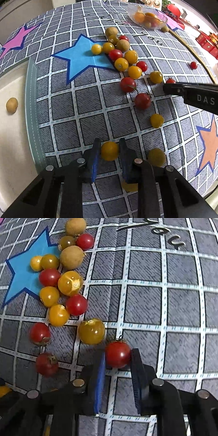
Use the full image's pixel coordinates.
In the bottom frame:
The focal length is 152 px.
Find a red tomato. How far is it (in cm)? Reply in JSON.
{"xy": [118, 354], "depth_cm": 11.4}
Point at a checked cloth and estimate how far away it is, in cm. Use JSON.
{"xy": [169, 295], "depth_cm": 13.9}
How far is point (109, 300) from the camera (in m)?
0.146
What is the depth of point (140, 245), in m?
0.157
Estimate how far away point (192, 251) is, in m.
0.148
